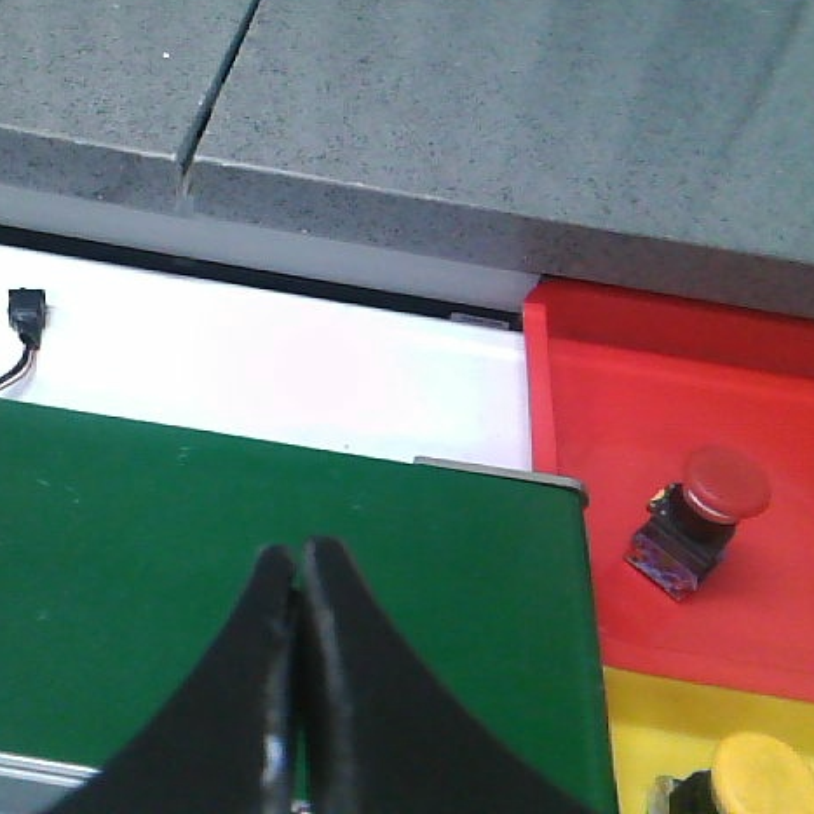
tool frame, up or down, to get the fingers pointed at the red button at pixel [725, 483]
Down.
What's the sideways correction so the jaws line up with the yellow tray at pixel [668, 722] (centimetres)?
Right: 15.9 cm.
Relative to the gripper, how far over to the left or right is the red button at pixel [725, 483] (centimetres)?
Right: 18.6 cm.
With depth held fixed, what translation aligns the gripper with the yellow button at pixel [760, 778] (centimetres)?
Right: 15.6 cm; down: 16.4 cm.
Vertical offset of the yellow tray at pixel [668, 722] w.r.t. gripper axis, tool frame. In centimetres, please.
Down: 20.5 cm.
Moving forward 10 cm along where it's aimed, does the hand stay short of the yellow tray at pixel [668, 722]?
Yep.
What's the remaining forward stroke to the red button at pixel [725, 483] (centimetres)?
24.6 cm.
